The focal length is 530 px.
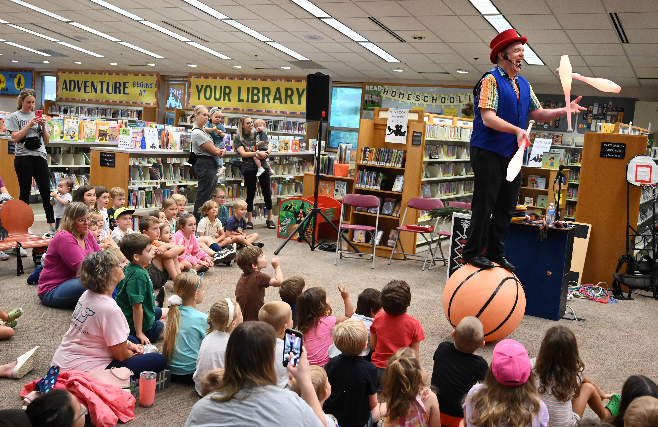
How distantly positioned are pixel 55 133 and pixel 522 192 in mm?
8114

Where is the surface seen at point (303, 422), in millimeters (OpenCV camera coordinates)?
(-81, 657, 1680)

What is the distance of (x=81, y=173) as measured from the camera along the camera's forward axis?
891 cm

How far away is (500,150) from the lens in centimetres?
364

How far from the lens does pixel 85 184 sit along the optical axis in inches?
337

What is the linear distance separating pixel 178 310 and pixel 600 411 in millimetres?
2369

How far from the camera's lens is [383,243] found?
8.06m

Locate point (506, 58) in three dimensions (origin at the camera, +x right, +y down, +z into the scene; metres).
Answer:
(1.20, -1.05, 3.61)

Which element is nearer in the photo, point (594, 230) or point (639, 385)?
point (639, 385)

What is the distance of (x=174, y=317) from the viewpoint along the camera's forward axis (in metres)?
3.23

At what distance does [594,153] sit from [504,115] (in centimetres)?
381

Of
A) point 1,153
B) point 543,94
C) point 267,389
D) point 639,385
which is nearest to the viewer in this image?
point 267,389

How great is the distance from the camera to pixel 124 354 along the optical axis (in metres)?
3.03

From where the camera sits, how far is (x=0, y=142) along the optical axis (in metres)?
7.69

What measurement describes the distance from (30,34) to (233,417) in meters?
15.0

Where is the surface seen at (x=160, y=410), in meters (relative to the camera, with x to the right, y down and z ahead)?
(-0.93, 1.09, 2.95)

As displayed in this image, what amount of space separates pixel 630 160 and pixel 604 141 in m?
0.40

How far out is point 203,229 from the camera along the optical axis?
257 inches

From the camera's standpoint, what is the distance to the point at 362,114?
15164 mm

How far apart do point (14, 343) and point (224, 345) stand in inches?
72.3

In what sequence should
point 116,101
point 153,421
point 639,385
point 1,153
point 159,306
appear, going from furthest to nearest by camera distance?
1. point 116,101
2. point 1,153
3. point 159,306
4. point 153,421
5. point 639,385

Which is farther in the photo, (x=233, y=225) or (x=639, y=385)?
(x=233, y=225)

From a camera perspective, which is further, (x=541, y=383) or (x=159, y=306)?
(x=159, y=306)
